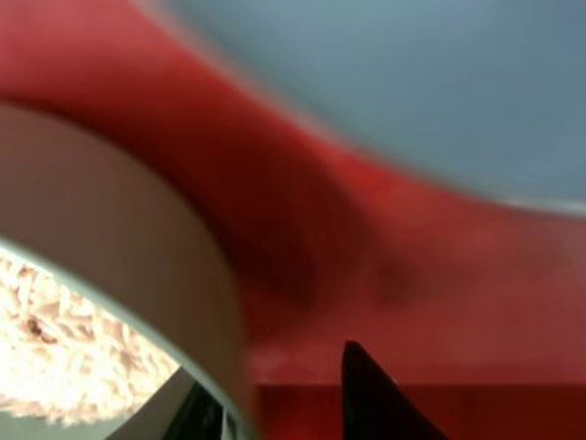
Q1. For this image, is the camera closer to pixel <556, 372> or not, when compared with pixel <243, 170>? Reply YES or NO.
A1. NO.

Q2. How far into the scene is pixel <382, 176>, counting from the camera in centimetres? Just the number.
A2. 8.7

Q3. Find the depth of pixel <236, 289>. Give it in centimetres. Just the number.
A3. 10.3

